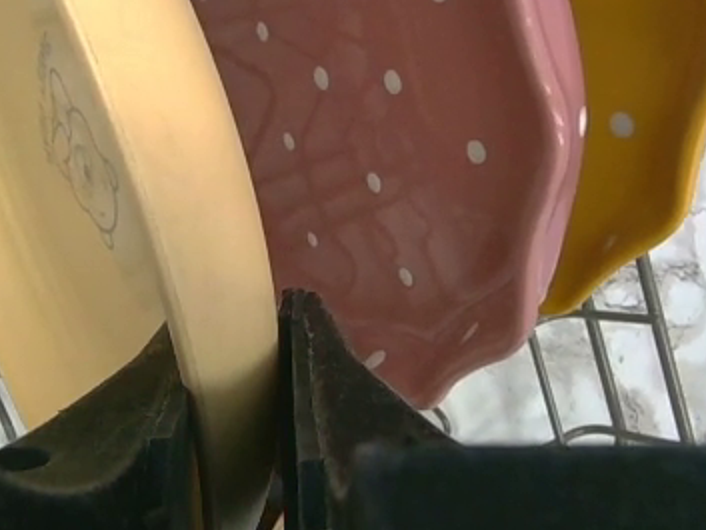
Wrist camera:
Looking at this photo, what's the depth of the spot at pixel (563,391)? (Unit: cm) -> Somewhere near 43.0 centimetres.
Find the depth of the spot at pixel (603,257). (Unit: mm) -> 230 millimetres or so.
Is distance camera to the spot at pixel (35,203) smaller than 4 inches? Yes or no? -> No
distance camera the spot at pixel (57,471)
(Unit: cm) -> Close to 6.9 centimetres.
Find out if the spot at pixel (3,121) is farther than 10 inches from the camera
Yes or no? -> No
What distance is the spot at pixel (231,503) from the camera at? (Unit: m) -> The spot at pixel (231,503) sits about 0.113 metres away.
